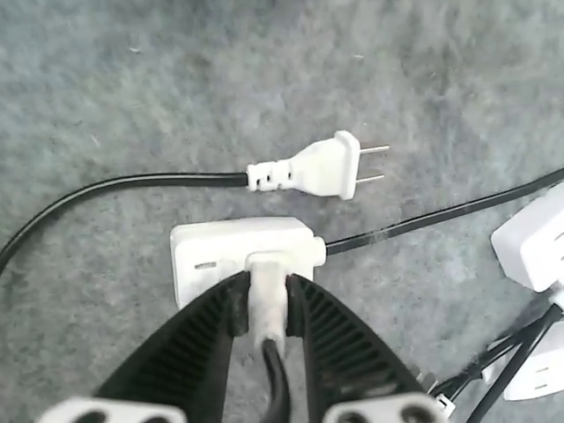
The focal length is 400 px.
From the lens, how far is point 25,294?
0.131 metres

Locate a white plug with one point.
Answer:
[265,304]

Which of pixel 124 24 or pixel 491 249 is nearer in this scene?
pixel 124 24

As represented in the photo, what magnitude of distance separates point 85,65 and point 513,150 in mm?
158

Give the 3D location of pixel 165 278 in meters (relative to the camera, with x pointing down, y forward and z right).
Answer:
(0.024, 0.143, -0.045)

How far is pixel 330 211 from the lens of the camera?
0.499 ft

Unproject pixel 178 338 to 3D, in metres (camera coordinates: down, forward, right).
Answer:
(0.030, 0.095, -0.027)

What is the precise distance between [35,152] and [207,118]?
0.050 meters

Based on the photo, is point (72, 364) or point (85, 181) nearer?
point (85, 181)

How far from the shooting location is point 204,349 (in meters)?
0.094

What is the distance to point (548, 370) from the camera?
0.203 meters

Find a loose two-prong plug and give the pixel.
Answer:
[317,168]

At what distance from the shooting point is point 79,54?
0.109 meters

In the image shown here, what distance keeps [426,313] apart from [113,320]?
135 mm

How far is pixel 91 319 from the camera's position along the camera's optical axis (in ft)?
0.461

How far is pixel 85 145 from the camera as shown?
0.388 ft

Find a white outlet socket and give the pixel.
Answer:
(239, 256)

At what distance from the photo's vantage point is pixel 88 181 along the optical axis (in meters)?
0.123

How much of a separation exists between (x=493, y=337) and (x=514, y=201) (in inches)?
3.02
